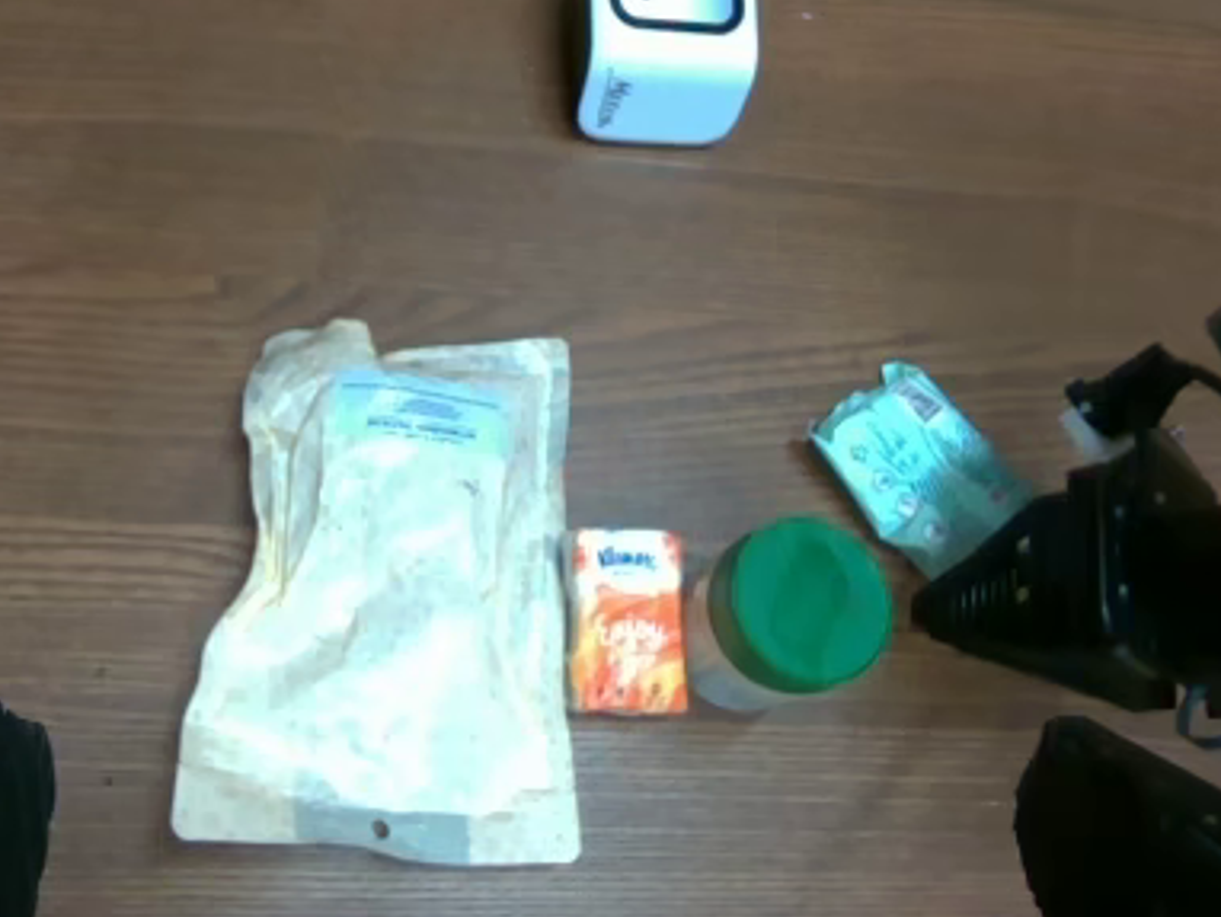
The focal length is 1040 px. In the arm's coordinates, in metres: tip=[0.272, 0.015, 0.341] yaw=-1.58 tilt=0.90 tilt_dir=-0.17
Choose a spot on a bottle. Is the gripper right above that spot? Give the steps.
Bottle: at (787, 608)
Going straight down, the gripper lands at: (344, 837)
Error right in the picture ~ 0.156 m
Error up in the picture ~ 0.081 m
Picture right, in the arm's axes = (cos(yaw), sin(yaw)) = (cos(-1.58), sin(-1.58)) = (-0.009, -1.000)
Picture up, in the arm's axes = (-sin(yaw), cos(yaw)) = (1.000, -0.009)
Move = error right * picture right + error up * picture up = 0.156 * (-0.009, -1.000) + 0.081 * (1.000, -0.009) = (0.080, -0.157) m
New position = tip + move = (0.272, 0.015) + (0.080, -0.157) = (0.352, -0.142) m
Length of the move = sqrt(0.080**2 + (-0.157)**2) = 0.176 m
Lined up (within 0.02 m)? 0.176 >= 0.02, so no
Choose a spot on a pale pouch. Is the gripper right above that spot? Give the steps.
Pale pouch: at (375, 739)
Going straight down, the gripper lands at: (344, 837)
Error right in the picture ~ 0.009 m
Error up in the picture ~ 0.036 m
Picture right, in the arm's axes = (cos(yaw), sin(yaw)) = (cos(-1.58), sin(-1.58)) = (-0.009, -1.000)
Picture up, in the arm's axes = (-sin(yaw), cos(yaw)) = (1.000, -0.009)
Move = error right * picture right + error up * picture up = 0.009 * (-0.009, -1.000) + 0.036 * (1.000, -0.009) = (0.036, -0.009) m
New position = tip + move = (0.272, 0.015) + (0.036, -0.009) = (0.308, 0.006) m
Length of the move = sqrt(0.036**2 + (-0.009)**2) = 0.037 m
Lined up (within 0.02 m)? 0.037 >= 0.02, so no
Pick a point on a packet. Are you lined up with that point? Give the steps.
Packet: at (624, 563)
Going straight down, the gripper lands at: (344, 837)
Error right in the picture ~ 0.108 m
Error up in the picture ~ 0.110 m
Picture right, in the arm's axes = (cos(yaw), sin(yaw)) = (cos(-1.58), sin(-1.58)) = (-0.009, -1.000)
Picture up, in the arm's axes = (-sin(yaw), cos(yaw)) = (1.000, -0.009)
Move = error right * picture right + error up * picture up = 0.108 * (-0.009, -1.000) + 0.110 * (1.000, -0.009) = (0.109, -0.109) m
New position = tip + move = (0.272, 0.015) + (0.109, -0.109) = (0.381, -0.094) m
Length of the move = sqrt(0.109**2 + (-0.109)**2) = 0.154 m
Lined up (within 0.02 m)? 0.154 >= 0.02, so no
